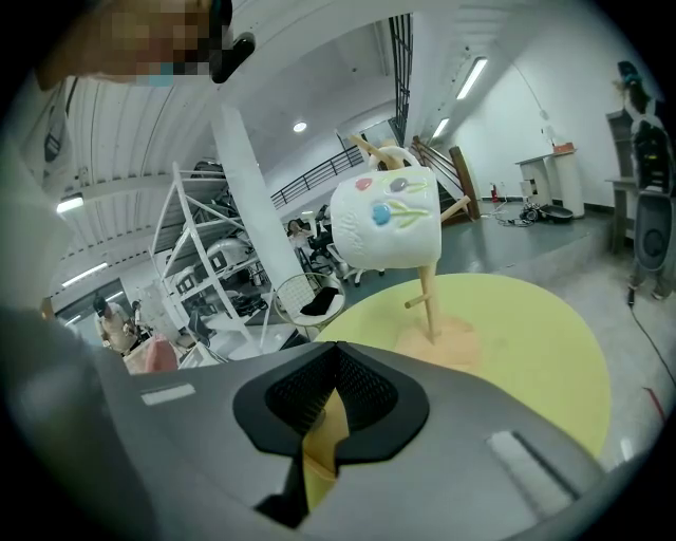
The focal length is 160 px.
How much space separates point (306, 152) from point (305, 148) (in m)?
0.22

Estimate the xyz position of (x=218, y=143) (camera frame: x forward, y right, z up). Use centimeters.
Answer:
(109.8, -117.7, 119.8)

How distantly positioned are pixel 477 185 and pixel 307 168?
6.66m

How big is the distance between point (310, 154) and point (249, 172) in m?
6.85

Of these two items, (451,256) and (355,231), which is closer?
(355,231)

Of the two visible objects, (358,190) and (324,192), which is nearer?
(358,190)

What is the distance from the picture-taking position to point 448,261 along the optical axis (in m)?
1.42

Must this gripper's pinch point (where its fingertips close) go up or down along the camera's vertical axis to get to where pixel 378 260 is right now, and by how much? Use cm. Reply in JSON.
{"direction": "up", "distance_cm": 5.8}

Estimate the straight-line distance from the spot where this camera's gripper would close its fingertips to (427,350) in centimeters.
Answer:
23.1

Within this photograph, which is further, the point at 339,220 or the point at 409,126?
the point at 409,126

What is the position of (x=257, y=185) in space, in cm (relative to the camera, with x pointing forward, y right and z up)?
(128.5, -75.3, 74.3)

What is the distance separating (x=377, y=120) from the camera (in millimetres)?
5921

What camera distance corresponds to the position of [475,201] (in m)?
2.08

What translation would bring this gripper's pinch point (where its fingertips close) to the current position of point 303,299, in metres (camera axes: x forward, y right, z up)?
(1.382, -0.332, -0.265)

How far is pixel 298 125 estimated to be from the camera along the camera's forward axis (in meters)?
4.85

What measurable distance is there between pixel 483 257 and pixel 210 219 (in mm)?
2446

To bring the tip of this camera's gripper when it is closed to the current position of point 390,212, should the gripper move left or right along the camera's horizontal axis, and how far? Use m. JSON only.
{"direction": "right", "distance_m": 0.046}

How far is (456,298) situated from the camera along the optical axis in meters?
0.34

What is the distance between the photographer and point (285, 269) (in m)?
1.45

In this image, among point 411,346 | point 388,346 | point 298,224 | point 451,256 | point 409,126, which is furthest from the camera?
point 409,126

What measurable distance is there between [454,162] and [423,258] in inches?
125.13

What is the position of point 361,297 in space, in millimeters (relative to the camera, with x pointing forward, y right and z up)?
(1484, 213, -295)

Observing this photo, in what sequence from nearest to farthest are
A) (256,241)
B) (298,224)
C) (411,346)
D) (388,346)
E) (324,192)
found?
1. (411,346)
2. (388,346)
3. (256,241)
4. (298,224)
5. (324,192)

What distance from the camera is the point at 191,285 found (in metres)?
1.34

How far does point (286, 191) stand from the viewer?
23.394 ft

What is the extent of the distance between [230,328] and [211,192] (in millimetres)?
1358

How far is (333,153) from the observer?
6.27m
